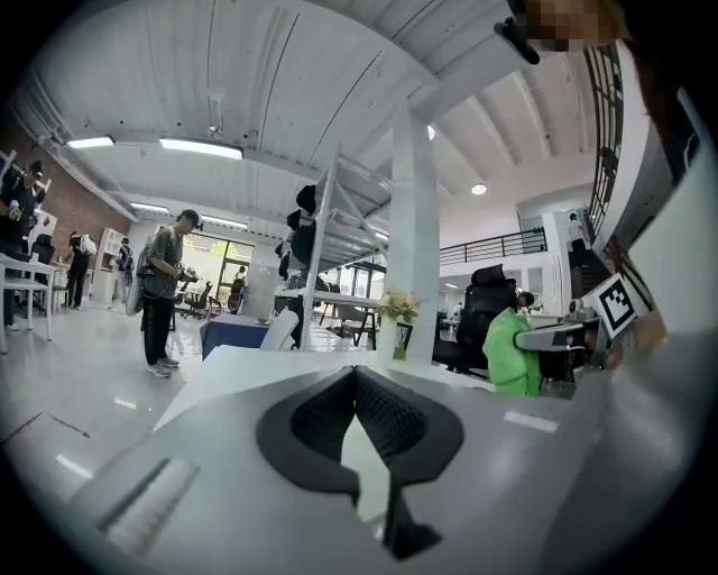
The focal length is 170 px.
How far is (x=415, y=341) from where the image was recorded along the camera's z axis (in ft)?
2.68

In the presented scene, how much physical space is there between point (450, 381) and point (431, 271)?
0.61 meters

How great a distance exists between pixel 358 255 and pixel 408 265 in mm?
765

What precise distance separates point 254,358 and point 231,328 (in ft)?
3.69

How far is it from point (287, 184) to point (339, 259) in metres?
2.06

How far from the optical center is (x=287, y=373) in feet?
1.41

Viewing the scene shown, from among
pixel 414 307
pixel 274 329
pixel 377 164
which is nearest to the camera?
pixel 414 307

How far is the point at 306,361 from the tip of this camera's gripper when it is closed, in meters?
0.53

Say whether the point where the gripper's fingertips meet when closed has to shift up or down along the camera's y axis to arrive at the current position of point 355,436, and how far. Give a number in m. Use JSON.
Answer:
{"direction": "down", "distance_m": 0.197}

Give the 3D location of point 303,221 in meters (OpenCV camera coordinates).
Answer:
(-0.444, -0.542, 1.385)

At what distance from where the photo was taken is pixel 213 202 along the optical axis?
294.3 centimetres

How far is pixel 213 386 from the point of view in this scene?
263 millimetres

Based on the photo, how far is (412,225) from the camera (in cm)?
89.3

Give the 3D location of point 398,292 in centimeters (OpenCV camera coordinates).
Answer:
(16.7, 3.1, 62.8)

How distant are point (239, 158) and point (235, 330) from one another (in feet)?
6.58

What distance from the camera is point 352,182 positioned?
1159 mm

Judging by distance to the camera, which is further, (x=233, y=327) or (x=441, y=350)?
(x=233, y=327)

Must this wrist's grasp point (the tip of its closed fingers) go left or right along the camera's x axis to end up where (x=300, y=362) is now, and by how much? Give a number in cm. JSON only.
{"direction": "left", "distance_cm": 19.4}

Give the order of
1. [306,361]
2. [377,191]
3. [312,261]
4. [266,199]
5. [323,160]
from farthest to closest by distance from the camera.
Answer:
[266,199]
[323,160]
[377,191]
[312,261]
[306,361]

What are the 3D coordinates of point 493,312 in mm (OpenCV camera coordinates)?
(875, 180, 891)

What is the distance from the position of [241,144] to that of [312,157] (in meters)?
1.04

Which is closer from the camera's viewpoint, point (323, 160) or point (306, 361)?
point (306, 361)

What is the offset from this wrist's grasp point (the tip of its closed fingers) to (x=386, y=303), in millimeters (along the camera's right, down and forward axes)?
(113, 21, 530)

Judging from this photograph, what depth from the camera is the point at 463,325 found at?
1.32m

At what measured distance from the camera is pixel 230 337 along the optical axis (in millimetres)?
1267

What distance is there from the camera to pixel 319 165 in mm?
2213
